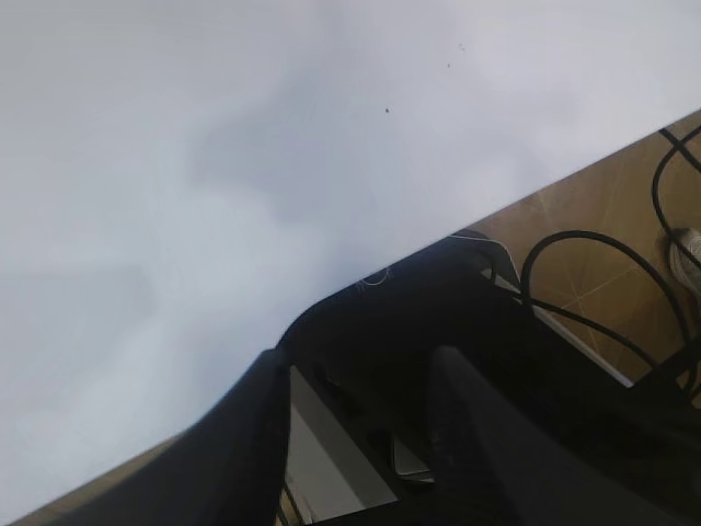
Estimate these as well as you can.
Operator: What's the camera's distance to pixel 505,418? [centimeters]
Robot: 8.7 centimeters
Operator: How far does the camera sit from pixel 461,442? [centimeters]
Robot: 9.3 centimeters
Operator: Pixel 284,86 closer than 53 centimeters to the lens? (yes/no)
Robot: yes
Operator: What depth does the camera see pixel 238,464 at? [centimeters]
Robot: 7.6 centimeters
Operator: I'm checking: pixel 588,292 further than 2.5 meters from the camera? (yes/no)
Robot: no
